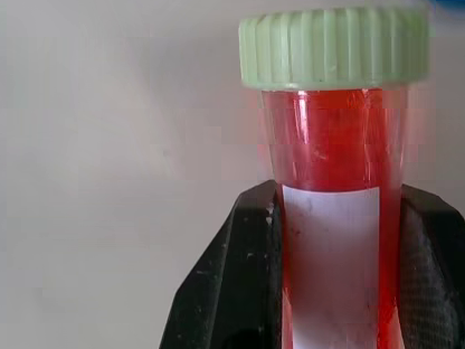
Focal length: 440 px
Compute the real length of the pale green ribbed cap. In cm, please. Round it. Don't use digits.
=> Three centimetres
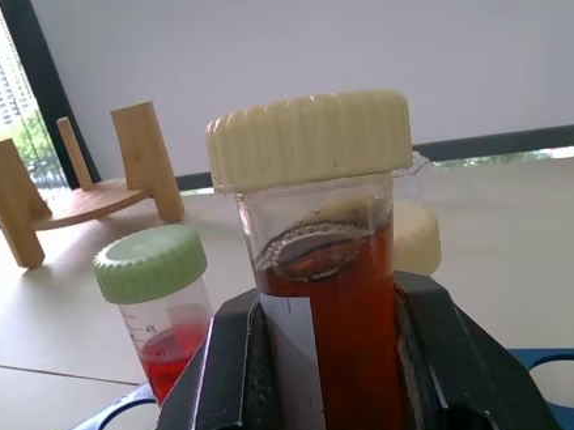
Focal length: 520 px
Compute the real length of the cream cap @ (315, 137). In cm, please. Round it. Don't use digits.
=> Three centimetres
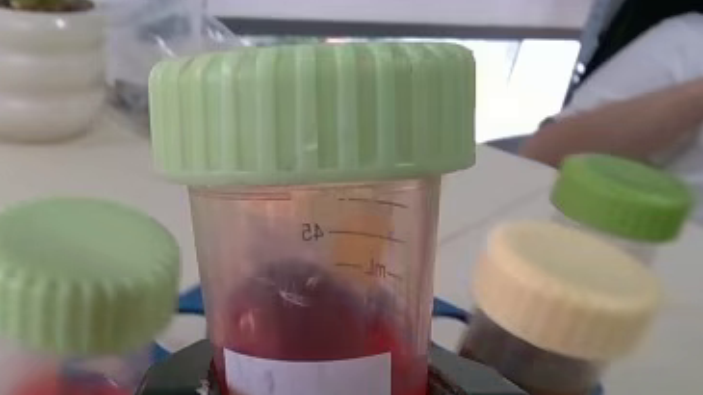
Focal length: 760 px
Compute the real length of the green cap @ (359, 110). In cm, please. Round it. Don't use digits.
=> Three centimetres
